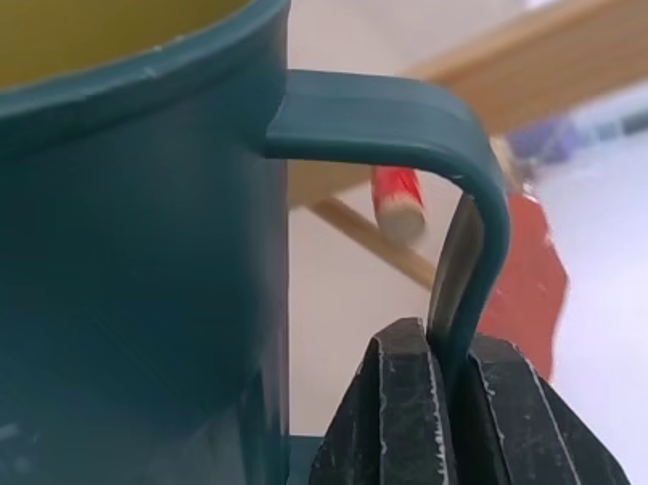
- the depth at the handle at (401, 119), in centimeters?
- Somewhere near 7.4 cm.
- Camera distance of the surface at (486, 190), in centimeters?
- The depth is 6.7 cm.
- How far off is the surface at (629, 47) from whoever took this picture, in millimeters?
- Roughly 132 mm.
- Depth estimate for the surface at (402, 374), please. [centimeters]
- Its depth is about 7.3 cm.
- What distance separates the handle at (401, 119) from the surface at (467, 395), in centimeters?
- The distance is about 3.4 cm.
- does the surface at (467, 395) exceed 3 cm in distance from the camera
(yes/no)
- yes
